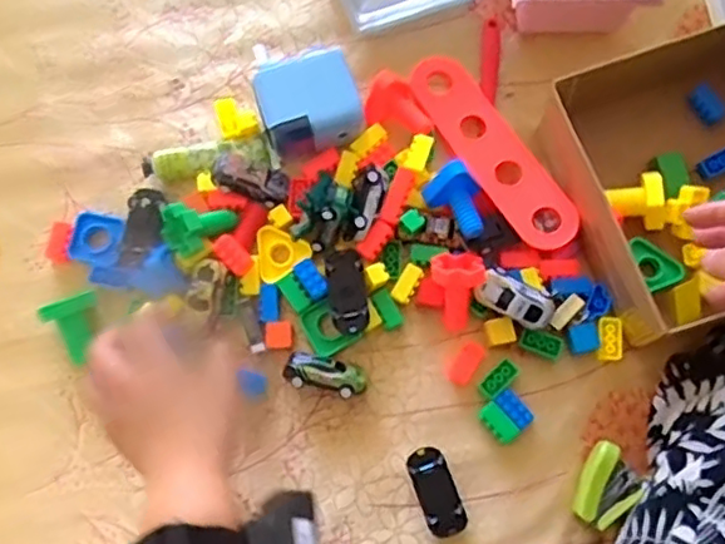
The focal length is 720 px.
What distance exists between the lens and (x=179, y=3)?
64.7 centimetres

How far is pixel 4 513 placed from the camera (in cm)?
56.6

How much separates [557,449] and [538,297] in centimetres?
12.2

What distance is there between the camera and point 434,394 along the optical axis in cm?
57.9

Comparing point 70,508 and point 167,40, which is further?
point 167,40

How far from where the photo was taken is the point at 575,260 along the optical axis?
58.8cm

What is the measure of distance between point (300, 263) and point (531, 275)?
0.610 feet

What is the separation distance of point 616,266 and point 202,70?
382 millimetres

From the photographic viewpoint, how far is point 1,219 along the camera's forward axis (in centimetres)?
61.1

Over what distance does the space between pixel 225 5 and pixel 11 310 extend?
1.067 ft

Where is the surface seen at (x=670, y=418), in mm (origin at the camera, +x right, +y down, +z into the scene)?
(234, 111, 550)

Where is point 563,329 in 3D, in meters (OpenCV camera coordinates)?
(0.160, 0.045, 0.574)

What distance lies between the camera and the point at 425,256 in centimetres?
57.9

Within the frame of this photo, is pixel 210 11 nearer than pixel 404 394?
No

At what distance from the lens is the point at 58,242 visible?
0.60 metres

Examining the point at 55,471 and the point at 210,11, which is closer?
the point at 55,471

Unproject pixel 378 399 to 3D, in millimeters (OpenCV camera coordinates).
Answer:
(13, 102, 582)

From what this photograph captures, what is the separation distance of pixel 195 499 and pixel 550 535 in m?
0.29

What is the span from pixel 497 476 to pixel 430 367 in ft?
0.32

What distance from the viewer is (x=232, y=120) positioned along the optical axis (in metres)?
0.62

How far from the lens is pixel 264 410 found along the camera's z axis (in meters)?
0.58
